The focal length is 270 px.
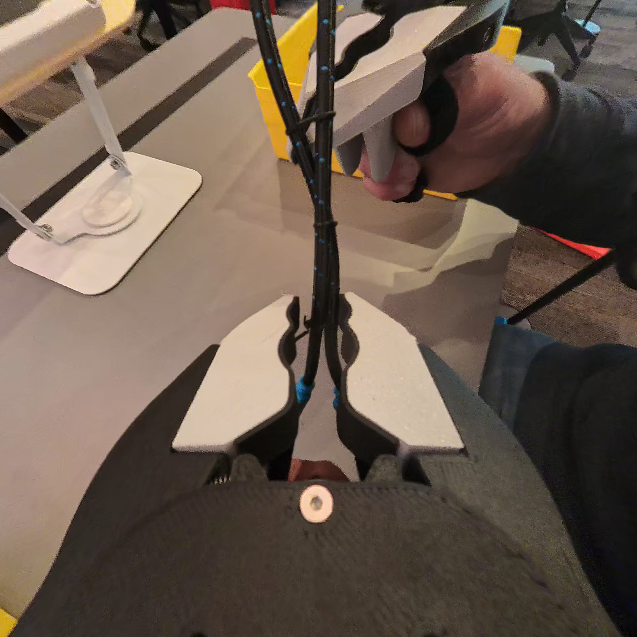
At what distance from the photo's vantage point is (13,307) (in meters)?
0.31

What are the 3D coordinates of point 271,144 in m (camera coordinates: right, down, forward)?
(-0.074, -0.275, 0.421)

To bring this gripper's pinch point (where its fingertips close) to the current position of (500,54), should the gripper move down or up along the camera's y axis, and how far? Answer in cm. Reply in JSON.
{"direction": "up", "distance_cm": 33.7}

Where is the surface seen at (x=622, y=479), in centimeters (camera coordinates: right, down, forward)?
(20.5, 10.9, 18.1)

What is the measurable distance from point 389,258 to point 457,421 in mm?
275

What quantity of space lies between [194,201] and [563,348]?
0.50m

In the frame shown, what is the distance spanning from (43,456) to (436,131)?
396 mm

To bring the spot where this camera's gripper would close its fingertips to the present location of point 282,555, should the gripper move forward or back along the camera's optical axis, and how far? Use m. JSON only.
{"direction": "back", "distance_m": 0.100}

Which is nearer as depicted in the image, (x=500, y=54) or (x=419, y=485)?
(x=419, y=485)

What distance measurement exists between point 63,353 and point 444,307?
40.9cm

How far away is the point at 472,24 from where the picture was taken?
4.34 inches

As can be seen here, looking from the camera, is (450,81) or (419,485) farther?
(450,81)

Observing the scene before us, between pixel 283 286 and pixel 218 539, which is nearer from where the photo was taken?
pixel 218 539

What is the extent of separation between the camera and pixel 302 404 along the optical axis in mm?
142

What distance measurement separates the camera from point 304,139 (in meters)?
0.10

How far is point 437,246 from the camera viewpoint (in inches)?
12.81

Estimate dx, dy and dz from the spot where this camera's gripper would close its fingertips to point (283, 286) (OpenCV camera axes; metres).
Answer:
(-0.040, -0.027, 0.167)

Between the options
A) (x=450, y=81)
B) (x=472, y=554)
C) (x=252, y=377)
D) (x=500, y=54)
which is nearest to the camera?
(x=472, y=554)

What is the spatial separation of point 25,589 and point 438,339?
397 millimetres

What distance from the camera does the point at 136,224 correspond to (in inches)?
13.88

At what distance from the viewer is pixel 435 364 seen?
0.278 ft

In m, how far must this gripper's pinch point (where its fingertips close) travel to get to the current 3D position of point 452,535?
0.11

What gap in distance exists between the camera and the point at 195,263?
0.33 metres

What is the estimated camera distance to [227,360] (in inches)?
3.39

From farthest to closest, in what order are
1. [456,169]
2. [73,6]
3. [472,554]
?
1. [73,6]
2. [456,169]
3. [472,554]

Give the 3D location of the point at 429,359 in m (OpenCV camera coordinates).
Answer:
(0.036, 0.013, 0.086)

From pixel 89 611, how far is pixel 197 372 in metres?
0.05
